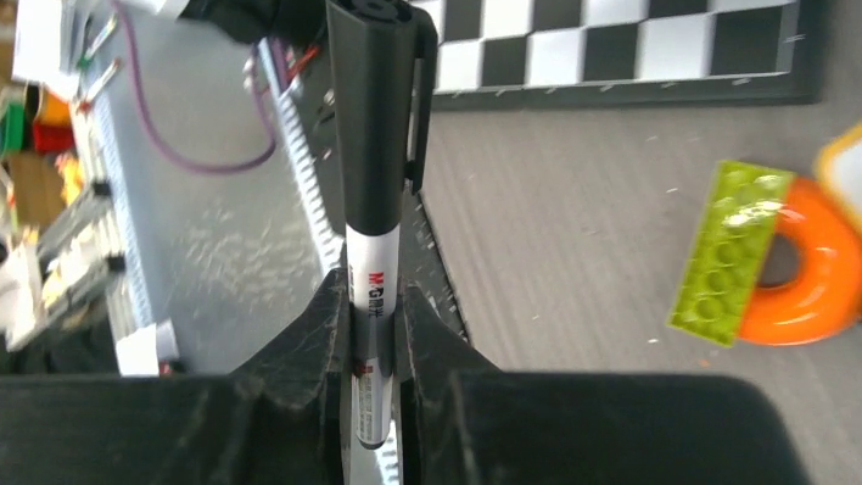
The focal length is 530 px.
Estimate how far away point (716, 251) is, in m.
0.283
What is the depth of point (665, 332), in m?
0.327
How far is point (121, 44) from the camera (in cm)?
75.0
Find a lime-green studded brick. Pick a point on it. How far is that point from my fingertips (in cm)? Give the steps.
Where the fingertips would meet: pixel (376, 283), depth ≈ 14.9 cm
Lime-green studded brick: pixel (749, 188), depth ≈ 27.2 cm
Forward = object depth - fingertip depth = 27.2 - 14.9 = 12.3 cm
Right of the fingertips ≈ 19.2 cm
Down from the fingertips ≈ -3.4 cm
Straight-line distance = √(forward² + right² + down²) = √(12.3² + 19.2² + (-3.4)²) = 23.1 cm
